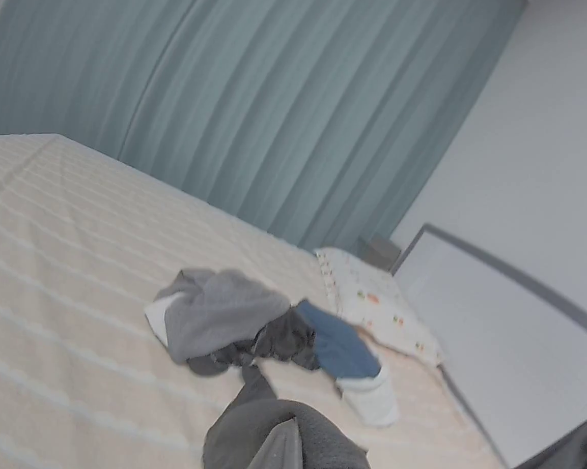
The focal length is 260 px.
Point x=239, y=154 has a depth from the camera of 148 centimetres.
Point x=532, y=417 sits 40 centimetres from the camera.
Of point x=455, y=316 and point x=474, y=79, the more distant from the viewpoint is point x=474, y=79.
The range from the camera to point x=343, y=196 is 163 centimetres.
Going straight from point x=474, y=79 to point x=171, y=110 covers 186 centimetres.
The distance between the lens and point x=248, y=129 is 145 centimetres.
From the viewpoint of this photo, point x=171, y=110 is 138 centimetres away.
